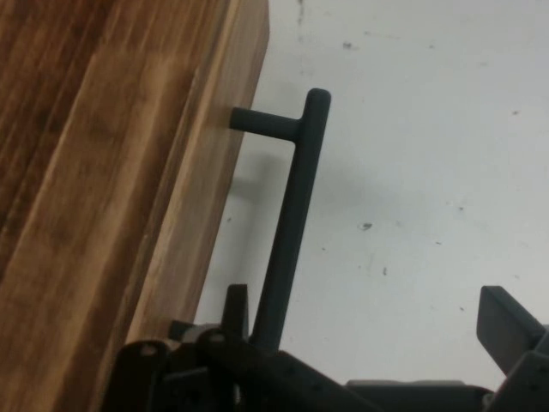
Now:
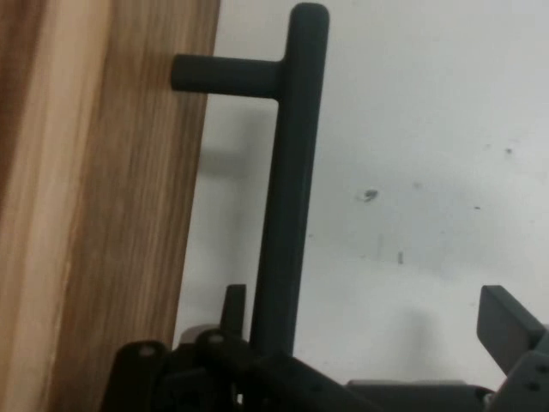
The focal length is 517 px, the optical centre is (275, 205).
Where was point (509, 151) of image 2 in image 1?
[461, 209]
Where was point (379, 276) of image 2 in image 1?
[370, 284]
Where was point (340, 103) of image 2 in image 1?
[350, 164]
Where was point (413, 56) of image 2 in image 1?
[401, 139]
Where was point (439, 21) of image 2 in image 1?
[420, 119]
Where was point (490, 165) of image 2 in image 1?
[449, 216]
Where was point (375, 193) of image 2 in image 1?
[370, 225]
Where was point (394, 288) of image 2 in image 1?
[379, 293]
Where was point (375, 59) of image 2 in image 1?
[375, 138]
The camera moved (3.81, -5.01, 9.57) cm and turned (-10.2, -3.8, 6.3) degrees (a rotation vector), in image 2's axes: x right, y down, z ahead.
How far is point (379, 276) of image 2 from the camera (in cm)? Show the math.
Match in image 1: (370, 284)
Lens distortion: small
Without the rotation = (370, 284) rotated by (10.2, 3.8, -6.3) degrees = (408, 179)
Parallax in y = 179 - 276 = -97 px
Pixels from centre = 179 - 205 = -26 px
Depth = (focal length * move down - pixels from centre * move ahead) / parallax = (517 * (-5.01) - (-26) * 9.57) / (-97) = (-2590.17 - (-248.82)) / (-97) = -2341.35 / (-97) = 24.1 cm
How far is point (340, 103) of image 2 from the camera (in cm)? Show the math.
Match in image 1: (350, 164)
Lens distortion: small
Without the rotation = (350, 164) rotated by (10.2, 3.8, -6.3) degrees = (378, 58)
Parallax in y = 58 - 103 = -45 px
Pixels from centre = 58 - 205 = -147 px
Depth = (focal length * move down - pixels from centre * move ahead) / parallax = (517 * (-5.01) - (-147) * 9.57) / (-45) = (-2590.17 - (-1406.79)) / (-45) = -1183.38 / (-45) = 26.3 cm
